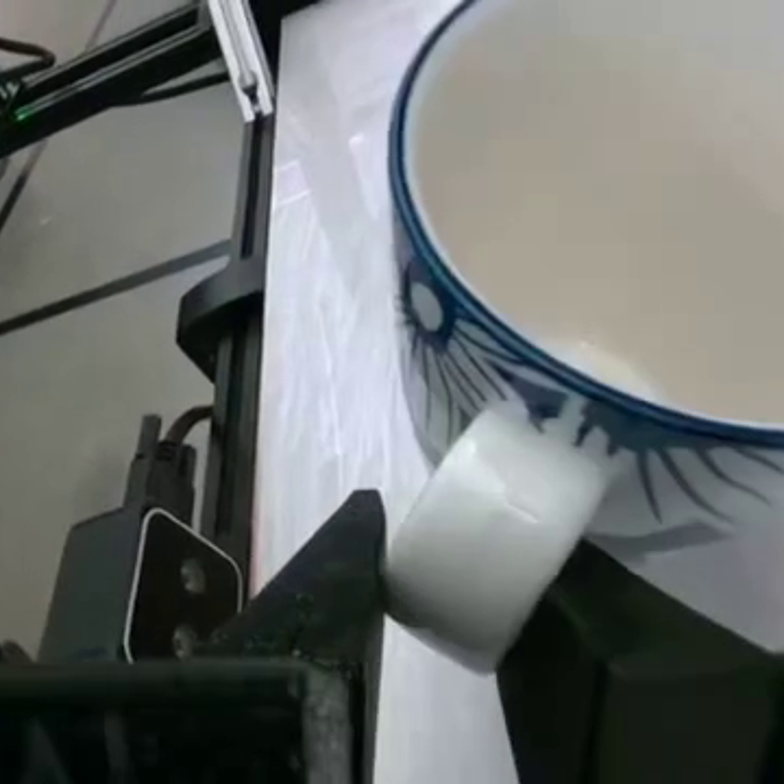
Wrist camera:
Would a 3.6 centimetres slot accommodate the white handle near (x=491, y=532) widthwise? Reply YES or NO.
YES
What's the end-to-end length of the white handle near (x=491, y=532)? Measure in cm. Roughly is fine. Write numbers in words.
three centimetres
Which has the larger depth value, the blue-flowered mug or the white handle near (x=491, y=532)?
the blue-flowered mug
